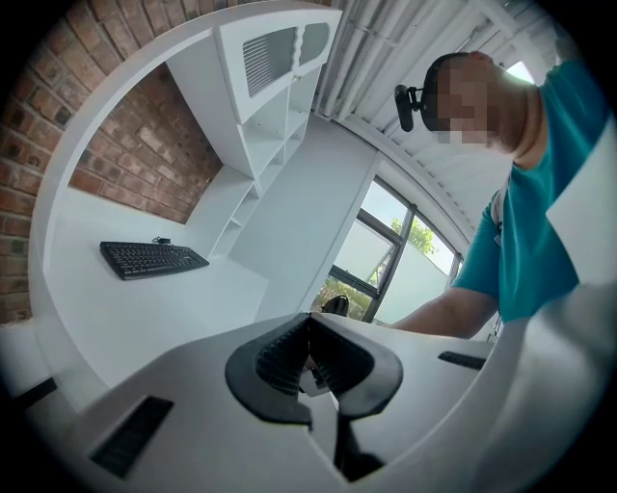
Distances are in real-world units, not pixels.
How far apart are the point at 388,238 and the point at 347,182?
1.05m

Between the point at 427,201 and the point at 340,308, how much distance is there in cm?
205.5

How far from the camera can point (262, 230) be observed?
136.0 cm

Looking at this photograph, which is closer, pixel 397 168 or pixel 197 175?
pixel 197 175

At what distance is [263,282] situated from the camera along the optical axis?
93.6cm

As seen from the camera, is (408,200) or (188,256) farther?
(408,200)

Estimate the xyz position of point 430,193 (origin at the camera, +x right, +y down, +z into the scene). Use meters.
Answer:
(1.857, -0.808, 1.778)

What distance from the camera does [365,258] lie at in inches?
79.73

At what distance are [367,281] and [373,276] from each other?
12.0 centimetres

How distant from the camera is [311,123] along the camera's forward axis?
1.50m

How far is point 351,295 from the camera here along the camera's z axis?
1.90m

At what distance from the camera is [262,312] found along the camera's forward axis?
1332 millimetres

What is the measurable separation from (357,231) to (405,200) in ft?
3.44

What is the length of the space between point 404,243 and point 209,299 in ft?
7.76

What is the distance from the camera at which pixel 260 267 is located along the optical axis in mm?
1346

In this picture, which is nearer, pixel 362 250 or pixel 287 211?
pixel 287 211

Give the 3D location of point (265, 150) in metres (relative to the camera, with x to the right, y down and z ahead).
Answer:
(-0.256, -0.566, 0.757)

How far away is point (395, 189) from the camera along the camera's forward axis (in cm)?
202.6

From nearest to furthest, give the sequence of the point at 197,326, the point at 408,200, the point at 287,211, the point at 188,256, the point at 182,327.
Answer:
the point at 182,327
the point at 197,326
the point at 188,256
the point at 287,211
the point at 408,200

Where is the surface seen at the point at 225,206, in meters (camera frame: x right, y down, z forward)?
(-0.462, -0.217, 0.727)

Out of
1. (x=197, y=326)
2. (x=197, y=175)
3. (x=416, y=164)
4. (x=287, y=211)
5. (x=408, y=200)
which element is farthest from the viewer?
(x=408, y=200)

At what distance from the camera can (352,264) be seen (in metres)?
1.99

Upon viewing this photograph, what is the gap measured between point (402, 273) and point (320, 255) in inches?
62.48
